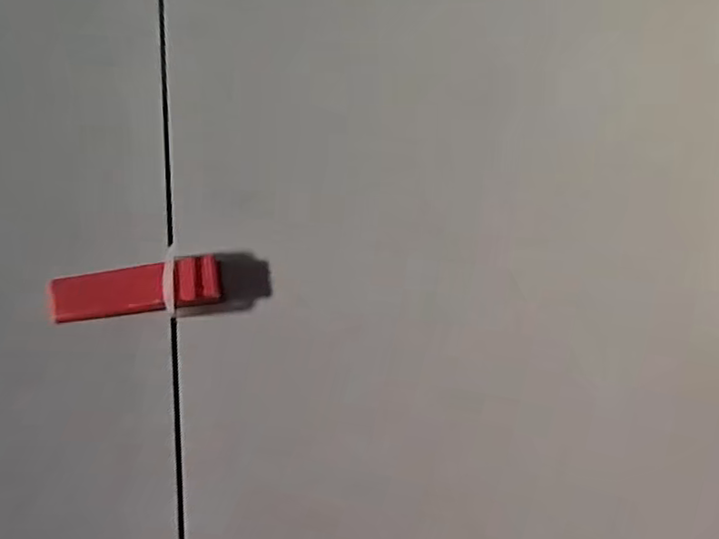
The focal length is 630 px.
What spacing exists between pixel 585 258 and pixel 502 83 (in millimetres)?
118

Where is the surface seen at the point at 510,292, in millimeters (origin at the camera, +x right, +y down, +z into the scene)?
(88, 14, 366)

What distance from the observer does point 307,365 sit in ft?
1.031

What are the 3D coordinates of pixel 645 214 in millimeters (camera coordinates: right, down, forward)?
(180, -35, 394)

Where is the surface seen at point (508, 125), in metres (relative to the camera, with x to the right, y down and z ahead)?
(0.087, -0.084, 0.365)

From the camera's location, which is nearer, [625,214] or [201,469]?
[201,469]

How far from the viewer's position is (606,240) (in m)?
0.389

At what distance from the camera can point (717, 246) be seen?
0.399 m

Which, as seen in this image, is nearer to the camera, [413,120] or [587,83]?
[413,120]

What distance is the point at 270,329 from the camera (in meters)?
0.302

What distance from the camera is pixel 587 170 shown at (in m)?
0.383

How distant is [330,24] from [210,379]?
10.49 inches

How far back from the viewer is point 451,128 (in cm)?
35.0

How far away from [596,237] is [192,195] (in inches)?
9.58

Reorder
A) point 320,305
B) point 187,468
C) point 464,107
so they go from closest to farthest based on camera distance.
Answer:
point 187,468
point 320,305
point 464,107

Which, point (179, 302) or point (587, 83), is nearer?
point (179, 302)

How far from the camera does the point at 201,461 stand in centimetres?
28.1

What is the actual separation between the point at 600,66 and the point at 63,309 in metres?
0.340

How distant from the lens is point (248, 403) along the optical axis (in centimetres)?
29.5

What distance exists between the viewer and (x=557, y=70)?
0.388 metres

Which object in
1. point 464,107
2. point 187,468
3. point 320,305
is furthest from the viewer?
point 464,107

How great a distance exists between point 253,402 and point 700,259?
29.6 centimetres

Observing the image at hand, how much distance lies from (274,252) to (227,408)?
0.077 m
